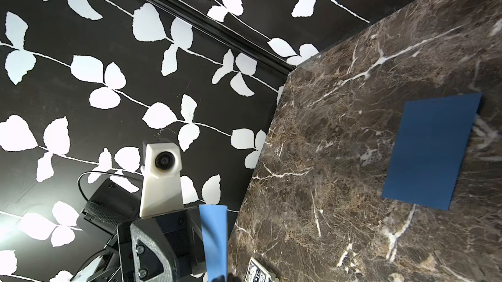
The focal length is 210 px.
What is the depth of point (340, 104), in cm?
40.6
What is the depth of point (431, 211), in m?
0.225
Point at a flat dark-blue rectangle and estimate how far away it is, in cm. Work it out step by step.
Location: (430, 153)
Edge pixels: (415, 203), (444, 97)
Span in pixels = √((444 - 415)² + (203 - 97)²) = 110 px
True span ≈ 12.0 cm
Distance = focal length · true span / span in pixels = 210 · 12.0 / 110 = 22.9 cm
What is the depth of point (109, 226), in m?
0.254
